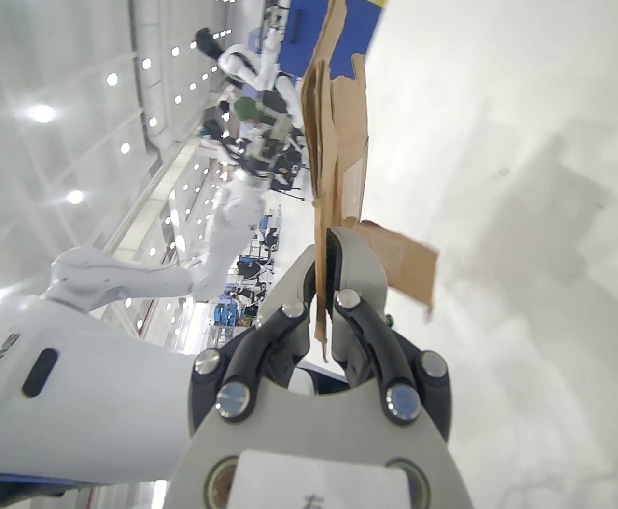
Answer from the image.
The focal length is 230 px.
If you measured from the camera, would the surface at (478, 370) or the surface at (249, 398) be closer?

surface at (249, 398)

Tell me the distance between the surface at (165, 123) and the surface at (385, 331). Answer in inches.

283.0

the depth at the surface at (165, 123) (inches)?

213.1

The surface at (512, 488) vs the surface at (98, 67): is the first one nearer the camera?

yes

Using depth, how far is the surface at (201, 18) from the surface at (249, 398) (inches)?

328.0

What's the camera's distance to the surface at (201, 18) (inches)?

210.4

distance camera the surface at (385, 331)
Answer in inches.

3.0

